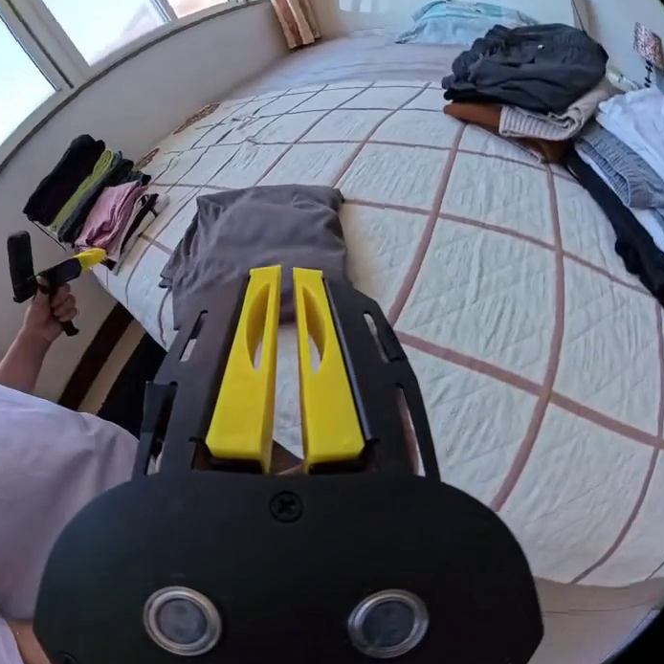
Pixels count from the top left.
Find the real distance, not the image one, between the spot at pixel (102, 299) and the spot at pixel (235, 407).
66.3 inches
Find the real distance, not the image one, between the spot at pixel (408, 80) and the spot at pixel (461, 251).
29.6 inches
Find the real distance, not the image one, between the spot at pixel (158, 291) and the spot at pixel (487, 311).
21.4 inches
What is the depth value of the spot at pixel (487, 311)?
11.1 inches
Depth ordering question: the spot at pixel (102, 299) in front of the spot at pixel (461, 251) relative to the camera? Yes or no?
no
Which of these is closer to the viewer: the spot at pixel (408, 80) or the spot at pixel (158, 291)?
the spot at pixel (158, 291)
Can you tell me which is farther away, the spot at pixel (409, 140) or the spot at pixel (235, 407)?
the spot at pixel (409, 140)
